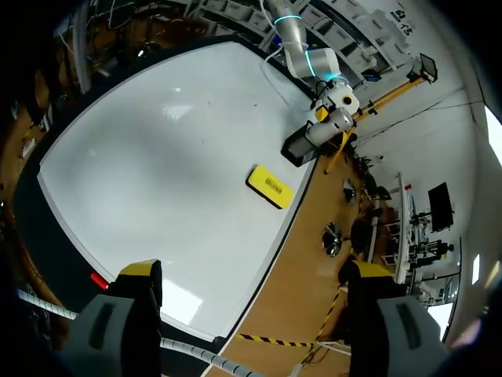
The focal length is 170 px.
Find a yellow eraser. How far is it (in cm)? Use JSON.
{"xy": [262, 181], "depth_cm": 35.7}
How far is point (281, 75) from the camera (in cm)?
58.2
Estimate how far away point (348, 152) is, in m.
2.294
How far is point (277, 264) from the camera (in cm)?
122.4
